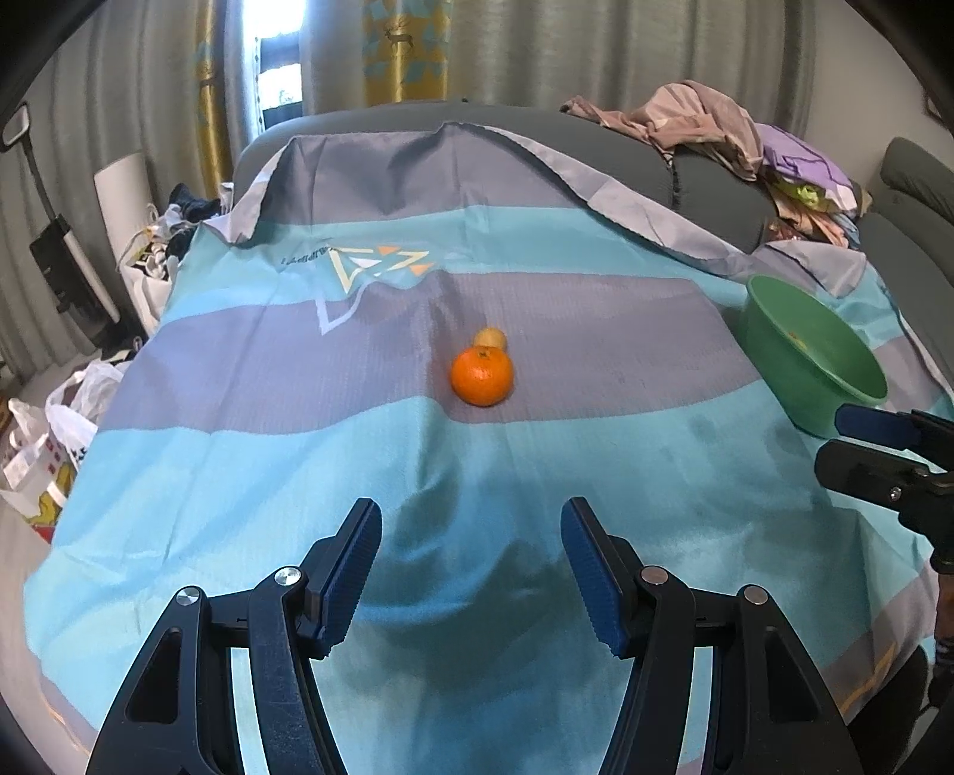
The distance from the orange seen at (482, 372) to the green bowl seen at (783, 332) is 10 in.
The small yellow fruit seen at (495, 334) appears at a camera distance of 11 in.
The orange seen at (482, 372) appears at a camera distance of 9 in.
